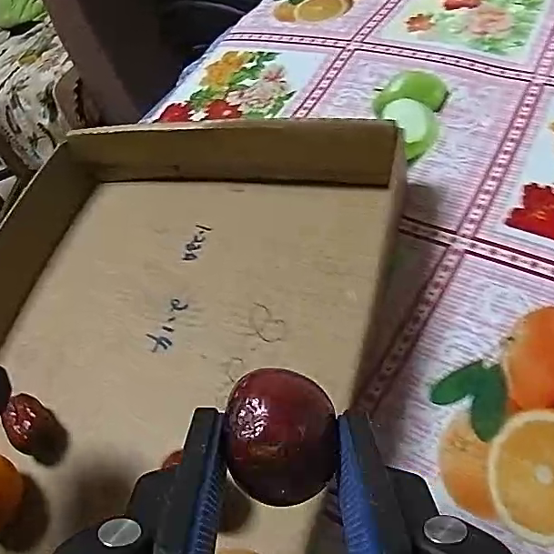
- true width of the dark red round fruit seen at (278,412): 1 inch
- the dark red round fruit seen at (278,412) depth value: 4 inches
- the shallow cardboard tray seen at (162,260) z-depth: 11 inches
